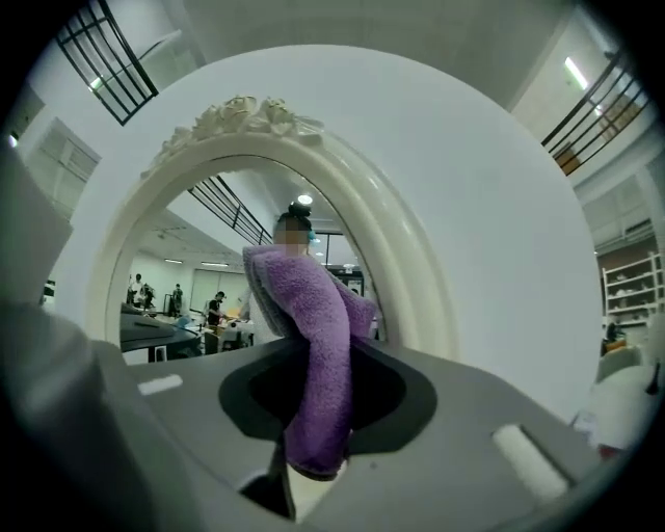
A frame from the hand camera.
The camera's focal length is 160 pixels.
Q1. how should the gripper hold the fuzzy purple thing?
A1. Grip it gently but firmly around the middle, since it looks soft and could squash or slip.

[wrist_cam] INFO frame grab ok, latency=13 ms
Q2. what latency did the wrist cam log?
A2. 13 ms

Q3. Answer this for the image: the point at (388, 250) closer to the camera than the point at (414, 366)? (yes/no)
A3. no

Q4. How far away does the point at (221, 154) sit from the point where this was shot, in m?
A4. About 0.164 metres.

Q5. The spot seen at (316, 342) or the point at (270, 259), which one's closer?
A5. The spot seen at (316, 342).

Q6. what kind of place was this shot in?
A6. It's a bright indoor room with white walls, black railings up high and people working in the background.

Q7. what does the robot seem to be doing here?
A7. Handling a fuzzy purple item

